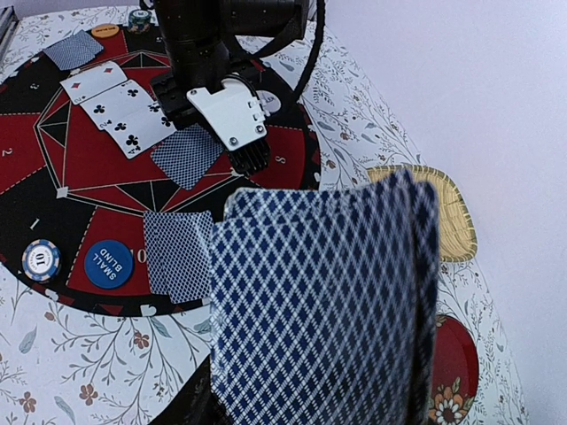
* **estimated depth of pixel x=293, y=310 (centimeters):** 6.3
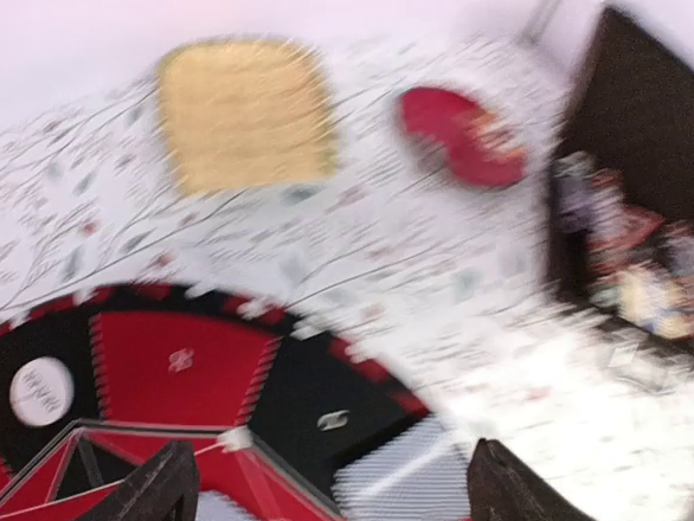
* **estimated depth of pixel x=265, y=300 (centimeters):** 29.0
